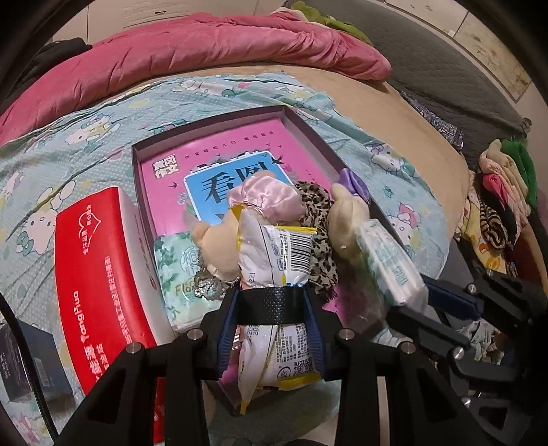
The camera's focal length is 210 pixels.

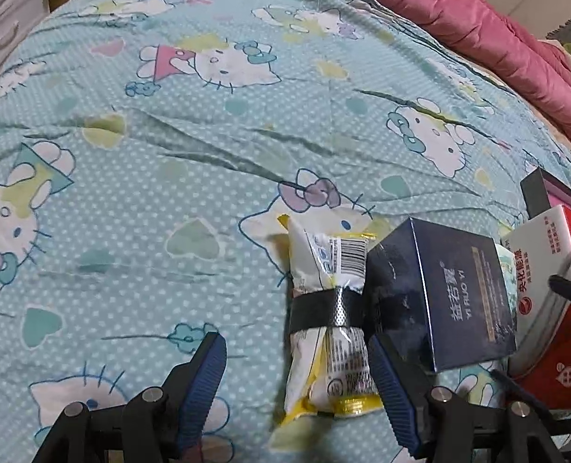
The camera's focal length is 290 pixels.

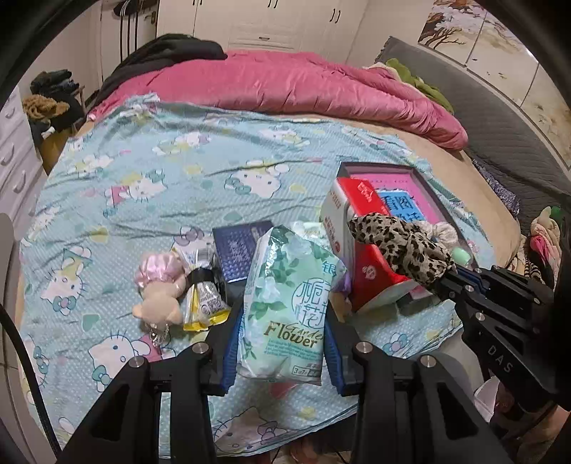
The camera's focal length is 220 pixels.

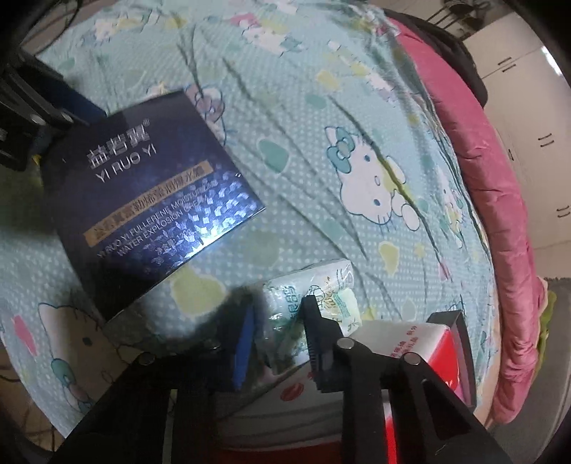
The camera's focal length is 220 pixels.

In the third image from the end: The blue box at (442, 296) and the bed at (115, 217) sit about 17.8 centimeters from each other.
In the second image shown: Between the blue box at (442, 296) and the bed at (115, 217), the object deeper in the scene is the bed.
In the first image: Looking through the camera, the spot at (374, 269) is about 11.7 centimeters away.
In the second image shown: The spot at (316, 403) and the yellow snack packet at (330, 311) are 4.9 centimeters apart.
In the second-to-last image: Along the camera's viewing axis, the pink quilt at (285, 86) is 51.5 centimeters out.
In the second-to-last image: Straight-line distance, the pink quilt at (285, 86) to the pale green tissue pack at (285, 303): 65.6 centimeters.
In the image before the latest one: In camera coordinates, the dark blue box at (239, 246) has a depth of 23.0 centimeters.
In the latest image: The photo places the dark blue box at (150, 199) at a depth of 6.4 centimeters.
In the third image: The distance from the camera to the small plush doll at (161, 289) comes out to 21.1 centimeters.
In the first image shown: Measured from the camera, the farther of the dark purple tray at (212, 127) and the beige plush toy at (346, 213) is the dark purple tray.
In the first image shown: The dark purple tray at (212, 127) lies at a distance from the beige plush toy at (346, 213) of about 21.0 centimeters.
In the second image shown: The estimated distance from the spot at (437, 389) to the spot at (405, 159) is 19.5 centimeters.
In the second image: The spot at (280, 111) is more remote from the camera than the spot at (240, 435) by 7.9 centimeters.
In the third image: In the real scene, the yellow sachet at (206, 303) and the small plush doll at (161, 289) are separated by 5.3 centimeters, point to point.
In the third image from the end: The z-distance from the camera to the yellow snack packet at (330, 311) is 13.5 centimeters.
